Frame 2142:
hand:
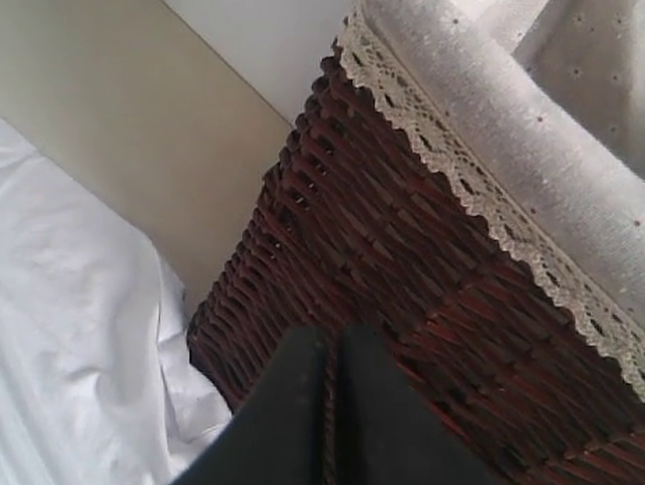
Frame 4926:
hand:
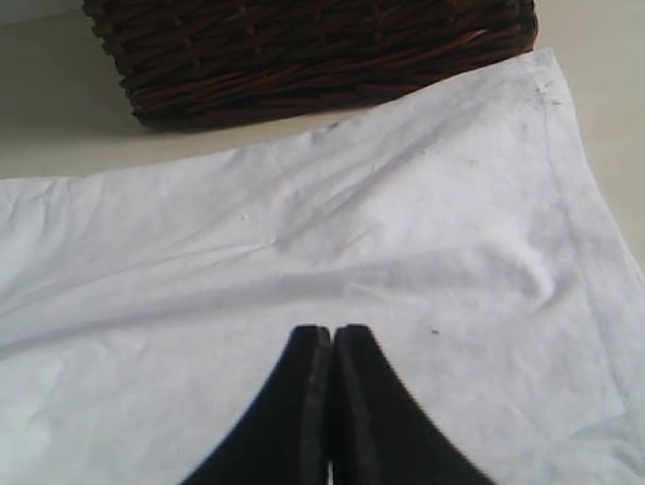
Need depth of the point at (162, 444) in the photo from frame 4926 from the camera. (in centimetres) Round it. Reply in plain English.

The camera's distance to the point at (162, 444) in the photo from frame 4926 comes out to 30 cm.

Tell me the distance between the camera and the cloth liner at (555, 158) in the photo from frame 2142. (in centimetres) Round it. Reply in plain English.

Seen from the camera, the cloth liner at (555, 158) in the photo from frame 2142 lies at a depth of 24 cm.

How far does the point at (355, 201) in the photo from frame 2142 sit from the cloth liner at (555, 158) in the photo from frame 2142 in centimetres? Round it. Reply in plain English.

The cloth liner at (555, 158) in the photo from frame 2142 and the point at (355, 201) in the photo from frame 2142 are 11 cm apart.

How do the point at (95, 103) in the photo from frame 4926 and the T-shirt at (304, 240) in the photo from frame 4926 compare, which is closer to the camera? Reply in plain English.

Of the point at (95, 103) in the photo from frame 4926 and the T-shirt at (304, 240) in the photo from frame 4926, nearest the camera position is the T-shirt at (304, 240) in the photo from frame 4926.

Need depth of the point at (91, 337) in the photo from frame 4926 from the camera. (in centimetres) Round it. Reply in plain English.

The depth at the point at (91, 337) in the photo from frame 4926 is 34 cm.

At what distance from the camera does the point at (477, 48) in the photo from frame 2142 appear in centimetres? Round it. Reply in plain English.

Looking through the camera, the point at (477, 48) in the photo from frame 2142 is about 25 cm away.

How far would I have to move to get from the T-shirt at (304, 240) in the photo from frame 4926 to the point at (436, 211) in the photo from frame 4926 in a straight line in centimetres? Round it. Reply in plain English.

The point at (436, 211) in the photo from frame 4926 lies at a distance from the T-shirt at (304, 240) in the photo from frame 4926 of about 7 cm.

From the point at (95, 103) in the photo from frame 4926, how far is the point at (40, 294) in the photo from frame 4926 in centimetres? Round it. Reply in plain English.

The distance from the point at (95, 103) in the photo from frame 4926 to the point at (40, 294) in the photo from frame 4926 is 22 cm.

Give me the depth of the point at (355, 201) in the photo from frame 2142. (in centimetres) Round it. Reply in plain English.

The depth at the point at (355, 201) in the photo from frame 2142 is 33 cm.

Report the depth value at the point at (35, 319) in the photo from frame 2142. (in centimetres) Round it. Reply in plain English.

Seen from the camera, the point at (35, 319) in the photo from frame 2142 lies at a depth of 50 cm.

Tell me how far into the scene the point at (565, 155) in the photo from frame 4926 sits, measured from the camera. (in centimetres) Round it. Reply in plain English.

The point at (565, 155) in the photo from frame 4926 has a depth from the camera of 38 cm.

